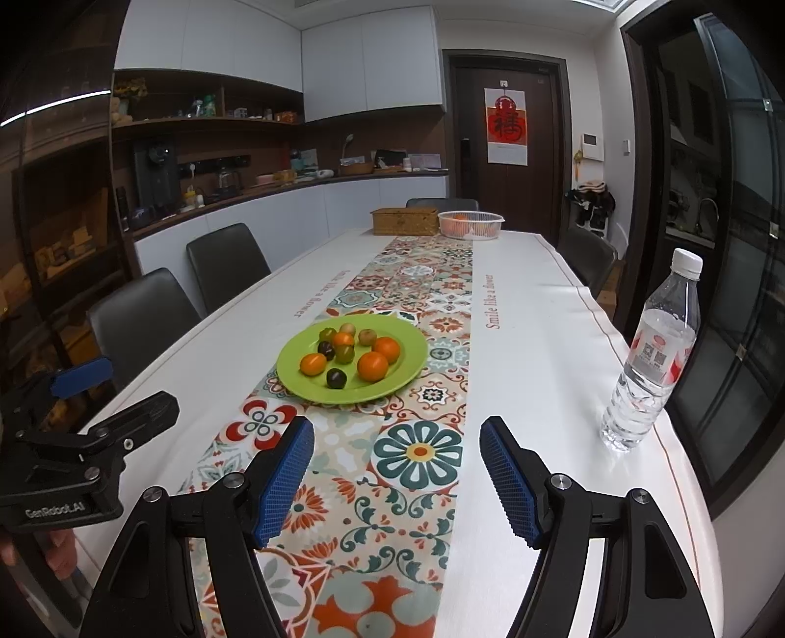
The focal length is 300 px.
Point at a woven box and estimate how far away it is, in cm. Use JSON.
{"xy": [388, 220], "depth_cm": 113.1}
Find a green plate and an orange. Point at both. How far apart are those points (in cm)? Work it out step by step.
Green plate: at (312, 388), depth ≈ 37.0 cm
Orange: at (372, 366), depth ≈ 37.5 cm
Gap in the image plane ≈ 8.1 cm
Depth gap = 37.5 − 37.0 = 0.5 cm
Distance = √(gap in the image plane² + depth gap²) = √(8.1² + 0.5²) = 8.1 cm
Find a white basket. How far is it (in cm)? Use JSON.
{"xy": [459, 225], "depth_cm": 102.8}
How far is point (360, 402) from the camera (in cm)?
34.1
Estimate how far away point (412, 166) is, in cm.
200.2
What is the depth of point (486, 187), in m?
2.16
